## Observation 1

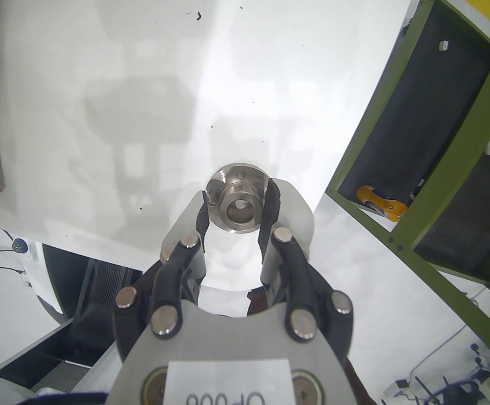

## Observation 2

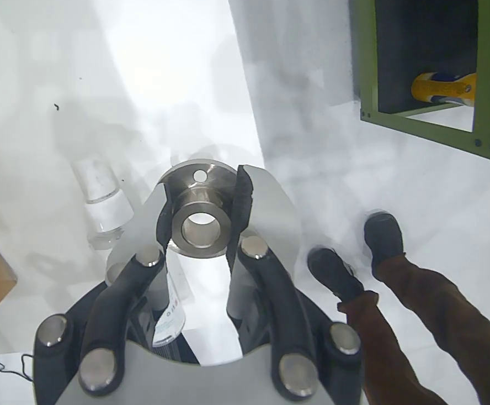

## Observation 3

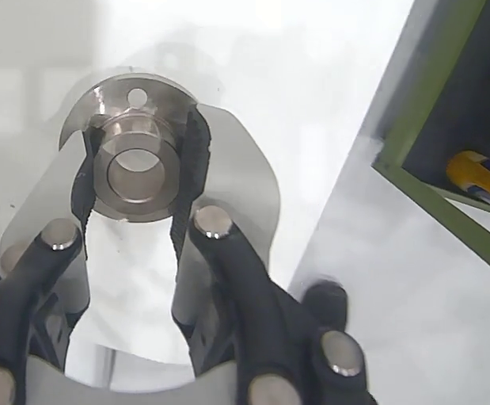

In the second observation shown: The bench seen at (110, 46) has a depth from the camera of 13.4 centimetres.
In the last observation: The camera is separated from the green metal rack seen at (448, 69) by 63.3 centimetres.
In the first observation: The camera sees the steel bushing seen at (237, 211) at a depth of 12.6 centimetres.
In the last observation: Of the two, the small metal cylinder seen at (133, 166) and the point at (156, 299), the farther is the point at (156, 299).
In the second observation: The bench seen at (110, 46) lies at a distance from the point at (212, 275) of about 16.8 centimetres.
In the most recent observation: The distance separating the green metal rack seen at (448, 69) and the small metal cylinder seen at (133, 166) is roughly 64.3 centimetres.
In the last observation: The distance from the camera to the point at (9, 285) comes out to 6.7 centimetres.
